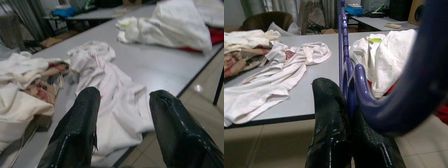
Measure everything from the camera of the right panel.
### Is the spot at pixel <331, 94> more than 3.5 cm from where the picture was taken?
Yep

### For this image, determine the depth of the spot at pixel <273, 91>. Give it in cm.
The estimated depth of the spot at pixel <273, 91> from the camera is 34.8 cm.

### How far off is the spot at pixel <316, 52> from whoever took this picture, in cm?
From where the picture was taken, the spot at pixel <316, 52> is about 57.8 cm away.

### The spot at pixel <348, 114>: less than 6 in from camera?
Yep

